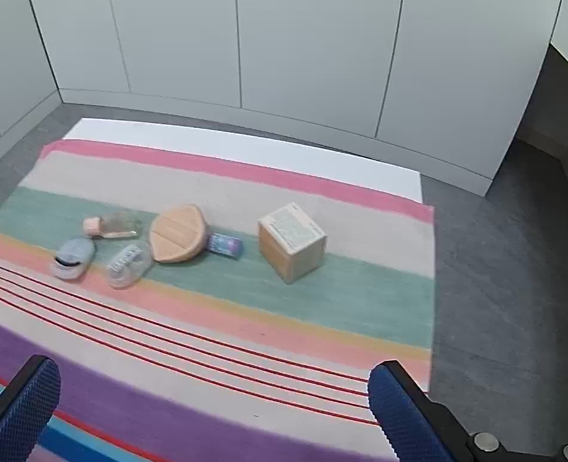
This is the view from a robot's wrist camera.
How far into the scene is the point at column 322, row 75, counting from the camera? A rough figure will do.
1.06 metres.
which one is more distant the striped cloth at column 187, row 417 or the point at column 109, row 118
The point at column 109, row 118.
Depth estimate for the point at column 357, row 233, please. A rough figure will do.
0.41 metres.
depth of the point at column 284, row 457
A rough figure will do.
0.26 metres.
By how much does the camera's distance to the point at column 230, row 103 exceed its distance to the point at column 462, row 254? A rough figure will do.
0.23 metres.
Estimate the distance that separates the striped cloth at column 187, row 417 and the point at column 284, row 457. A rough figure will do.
0.09 metres.
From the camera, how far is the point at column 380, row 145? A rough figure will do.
1.19 metres.
